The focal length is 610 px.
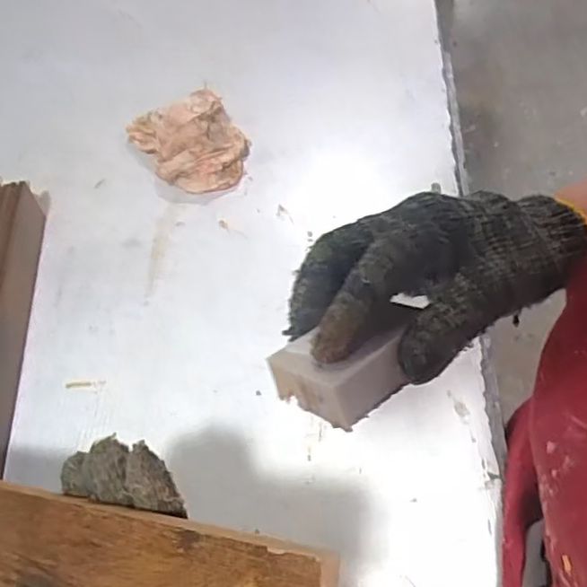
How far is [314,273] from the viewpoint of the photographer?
11.99 inches

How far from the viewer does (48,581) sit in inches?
10.75

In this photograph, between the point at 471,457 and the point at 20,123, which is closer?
the point at 471,457

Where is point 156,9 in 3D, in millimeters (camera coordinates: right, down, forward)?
(-221, -460, 981)

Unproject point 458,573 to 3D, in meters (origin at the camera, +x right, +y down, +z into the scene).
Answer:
(0.111, 0.189, 0.409)

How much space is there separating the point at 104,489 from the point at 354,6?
908 millimetres

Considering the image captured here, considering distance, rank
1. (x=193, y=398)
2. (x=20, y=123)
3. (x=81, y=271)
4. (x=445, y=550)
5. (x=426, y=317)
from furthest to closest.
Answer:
(x=20, y=123), (x=81, y=271), (x=193, y=398), (x=445, y=550), (x=426, y=317)

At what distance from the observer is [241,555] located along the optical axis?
0.748 feet

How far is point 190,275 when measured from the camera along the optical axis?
22.90 inches

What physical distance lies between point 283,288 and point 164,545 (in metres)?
0.336

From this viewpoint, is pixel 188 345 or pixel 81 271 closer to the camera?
pixel 188 345

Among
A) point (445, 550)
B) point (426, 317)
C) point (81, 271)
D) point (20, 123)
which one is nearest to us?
point (426, 317)

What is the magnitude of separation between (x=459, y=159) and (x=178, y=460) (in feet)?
1.440

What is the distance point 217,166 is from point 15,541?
441 mm

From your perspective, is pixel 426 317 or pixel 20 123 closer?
pixel 426 317

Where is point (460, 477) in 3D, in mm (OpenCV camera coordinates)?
(124, 136, 448)

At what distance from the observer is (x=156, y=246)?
607 millimetres

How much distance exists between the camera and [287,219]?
2.022ft

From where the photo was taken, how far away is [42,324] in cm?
56.3

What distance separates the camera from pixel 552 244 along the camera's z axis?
292mm

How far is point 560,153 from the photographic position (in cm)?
183.8

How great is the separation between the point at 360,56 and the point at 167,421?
0.815 m

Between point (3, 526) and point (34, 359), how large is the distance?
26.8 cm
